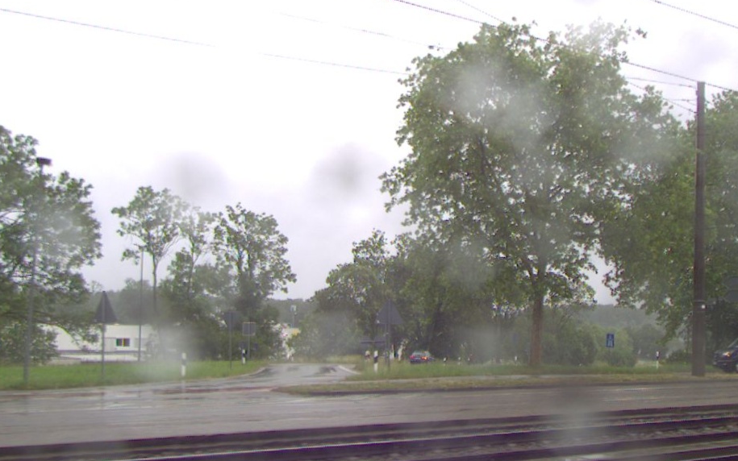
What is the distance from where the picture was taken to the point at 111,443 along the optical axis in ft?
30.9

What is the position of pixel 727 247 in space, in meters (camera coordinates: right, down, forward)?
(21.49, 1.03, 47.86)

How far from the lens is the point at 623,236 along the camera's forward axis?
3305 cm

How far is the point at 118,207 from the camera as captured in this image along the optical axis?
229ft

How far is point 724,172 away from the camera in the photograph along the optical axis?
50.8 metres

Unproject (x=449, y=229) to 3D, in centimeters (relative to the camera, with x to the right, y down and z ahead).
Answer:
(337, 0, 3344)

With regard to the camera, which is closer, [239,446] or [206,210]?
[239,446]

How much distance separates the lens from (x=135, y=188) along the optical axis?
67.5 m

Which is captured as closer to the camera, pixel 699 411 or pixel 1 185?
pixel 699 411

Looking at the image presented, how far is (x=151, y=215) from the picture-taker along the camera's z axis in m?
73.3

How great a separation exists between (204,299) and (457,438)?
2221 inches

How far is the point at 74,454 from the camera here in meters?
9.03

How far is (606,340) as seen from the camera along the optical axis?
4908 centimetres

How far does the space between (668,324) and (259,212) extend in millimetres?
40143

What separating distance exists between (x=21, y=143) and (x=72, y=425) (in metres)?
42.6

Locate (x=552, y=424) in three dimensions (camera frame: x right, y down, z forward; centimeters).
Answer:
(288, 291, 1220)

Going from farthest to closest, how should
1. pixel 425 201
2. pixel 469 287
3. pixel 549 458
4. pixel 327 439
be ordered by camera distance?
pixel 469 287 → pixel 425 201 → pixel 327 439 → pixel 549 458

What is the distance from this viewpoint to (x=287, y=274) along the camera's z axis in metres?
74.5

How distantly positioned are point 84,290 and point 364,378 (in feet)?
96.2

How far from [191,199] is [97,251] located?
63.3 feet

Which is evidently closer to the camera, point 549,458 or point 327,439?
point 549,458

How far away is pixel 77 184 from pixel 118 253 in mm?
25845

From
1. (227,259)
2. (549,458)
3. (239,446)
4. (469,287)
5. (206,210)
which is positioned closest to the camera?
(549,458)
